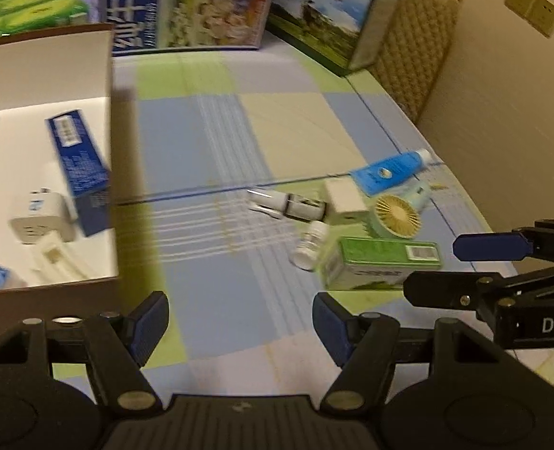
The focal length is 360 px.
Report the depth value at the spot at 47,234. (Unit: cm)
28.3
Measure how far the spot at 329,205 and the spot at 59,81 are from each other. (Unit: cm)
38.1
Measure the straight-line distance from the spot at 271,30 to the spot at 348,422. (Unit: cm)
72.6
